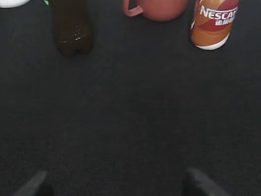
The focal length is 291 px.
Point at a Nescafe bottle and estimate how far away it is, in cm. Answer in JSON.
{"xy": [215, 24], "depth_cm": 36.9}
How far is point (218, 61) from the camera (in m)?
0.380
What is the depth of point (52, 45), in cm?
40.8
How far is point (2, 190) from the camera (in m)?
0.286
